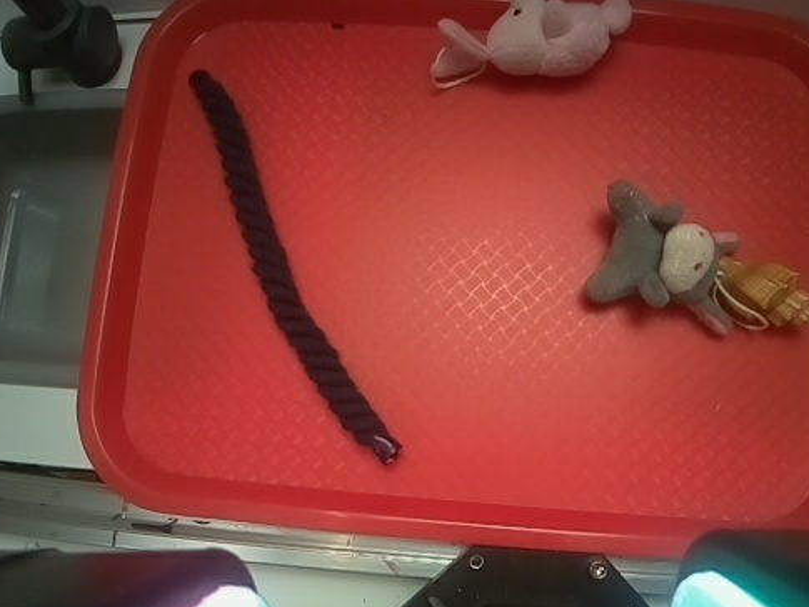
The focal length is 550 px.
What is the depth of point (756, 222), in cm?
30.0
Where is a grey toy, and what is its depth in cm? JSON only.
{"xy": [656, 260], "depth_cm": 27.3}
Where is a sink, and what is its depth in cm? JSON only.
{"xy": [14, 240], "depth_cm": 32.0}
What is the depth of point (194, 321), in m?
0.299
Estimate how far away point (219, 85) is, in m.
0.309
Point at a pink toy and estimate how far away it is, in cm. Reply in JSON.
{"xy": [531, 35], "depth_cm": 27.9}
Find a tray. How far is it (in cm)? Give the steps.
Pixel: (481, 506)
Edge pixels: (464, 543), (502, 79)
Apparent span = sqrt((502 - 464)^2 + (543 - 79)^2) = 466 px
True span ≈ 25.7 cm
Distance from the camera = focal length * true span / apparent span = 550 * 25.7 / 466 = 30.3 cm
